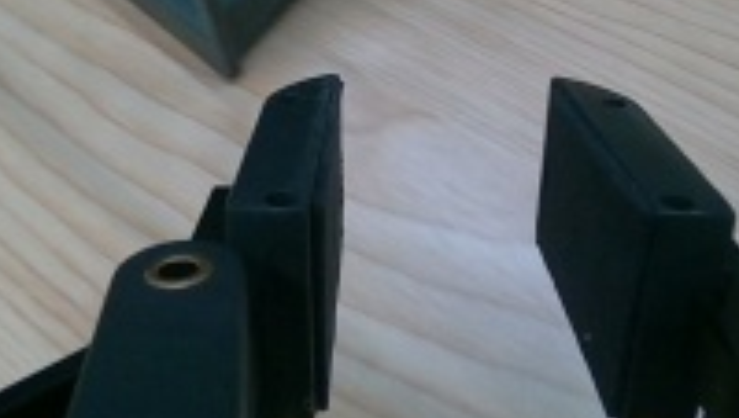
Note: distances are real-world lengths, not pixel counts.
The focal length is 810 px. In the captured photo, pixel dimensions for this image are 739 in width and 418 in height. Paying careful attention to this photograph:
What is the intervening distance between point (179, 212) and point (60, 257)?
0.026m

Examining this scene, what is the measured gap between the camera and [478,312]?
15.5 cm

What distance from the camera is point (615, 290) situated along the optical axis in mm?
82

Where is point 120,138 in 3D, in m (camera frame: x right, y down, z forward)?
(-0.056, -0.016, 0.182)

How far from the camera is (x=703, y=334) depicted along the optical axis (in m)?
0.078

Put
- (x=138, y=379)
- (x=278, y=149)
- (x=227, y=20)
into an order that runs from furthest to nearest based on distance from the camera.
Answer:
(x=227, y=20)
(x=278, y=149)
(x=138, y=379)

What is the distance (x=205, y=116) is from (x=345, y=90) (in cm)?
3.2

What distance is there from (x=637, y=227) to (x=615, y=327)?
0.012 m

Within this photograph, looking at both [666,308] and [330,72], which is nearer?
[666,308]

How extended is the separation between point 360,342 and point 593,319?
7.3 cm

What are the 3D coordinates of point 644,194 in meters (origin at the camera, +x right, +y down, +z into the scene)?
(0.026, -0.001, 0.075)

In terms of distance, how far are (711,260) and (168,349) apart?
0.158ft

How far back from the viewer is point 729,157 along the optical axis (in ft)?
0.541

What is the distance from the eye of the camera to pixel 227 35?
17.4cm

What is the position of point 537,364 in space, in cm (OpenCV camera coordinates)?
(3.1, 2.8, 15.0)

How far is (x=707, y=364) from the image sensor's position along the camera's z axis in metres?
0.078

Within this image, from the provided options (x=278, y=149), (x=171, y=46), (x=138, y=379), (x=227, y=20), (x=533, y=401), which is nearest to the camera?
(x=138, y=379)

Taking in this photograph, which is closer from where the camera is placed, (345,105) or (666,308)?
(666,308)

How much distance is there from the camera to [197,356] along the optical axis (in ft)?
0.203

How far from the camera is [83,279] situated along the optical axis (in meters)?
0.167

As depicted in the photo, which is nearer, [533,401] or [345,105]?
[533,401]

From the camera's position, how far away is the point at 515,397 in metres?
0.147

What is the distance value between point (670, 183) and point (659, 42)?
4.54 inches
